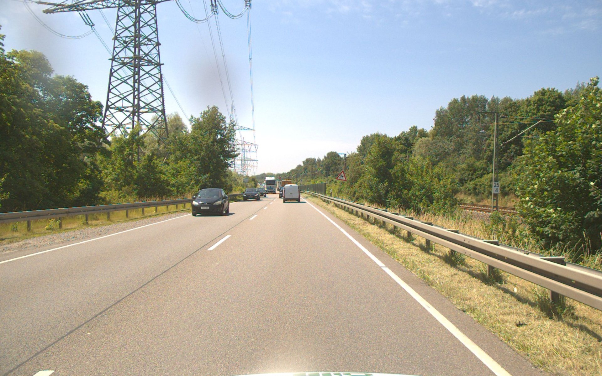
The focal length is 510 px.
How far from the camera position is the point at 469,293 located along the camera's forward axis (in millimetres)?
6928

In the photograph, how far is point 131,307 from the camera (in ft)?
20.6

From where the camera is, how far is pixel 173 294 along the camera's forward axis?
278 inches

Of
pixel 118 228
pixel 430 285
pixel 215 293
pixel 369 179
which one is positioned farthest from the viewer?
pixel 369 179

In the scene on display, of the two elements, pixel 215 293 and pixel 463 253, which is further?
pixel 463 253

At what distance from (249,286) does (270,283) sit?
0.33 metres

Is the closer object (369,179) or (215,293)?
(215,293)

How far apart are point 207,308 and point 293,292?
1529 millimetres

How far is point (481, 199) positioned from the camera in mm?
74632

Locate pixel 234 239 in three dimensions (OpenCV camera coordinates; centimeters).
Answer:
(-203, 149, 1449)

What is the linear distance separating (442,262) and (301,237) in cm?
608

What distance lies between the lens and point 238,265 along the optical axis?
9.79 meters

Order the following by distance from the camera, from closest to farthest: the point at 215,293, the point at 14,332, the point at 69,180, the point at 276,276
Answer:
the point at 14,332
the point at 215,293
the point at 276,276
the point at 69,180

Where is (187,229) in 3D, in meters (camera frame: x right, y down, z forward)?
(-4.29, 1.54, 18.33)

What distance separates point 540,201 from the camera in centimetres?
1251

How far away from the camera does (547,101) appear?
71.5m

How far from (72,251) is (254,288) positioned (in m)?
6.68

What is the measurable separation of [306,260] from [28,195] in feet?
71.7

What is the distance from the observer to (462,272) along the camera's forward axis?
28.0ft

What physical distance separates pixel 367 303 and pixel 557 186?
303 inches

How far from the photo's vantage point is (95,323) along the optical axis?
553 cm

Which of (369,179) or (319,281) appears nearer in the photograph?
(319,281)

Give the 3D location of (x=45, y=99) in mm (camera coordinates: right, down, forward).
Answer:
(-15999, -5003, 31169)
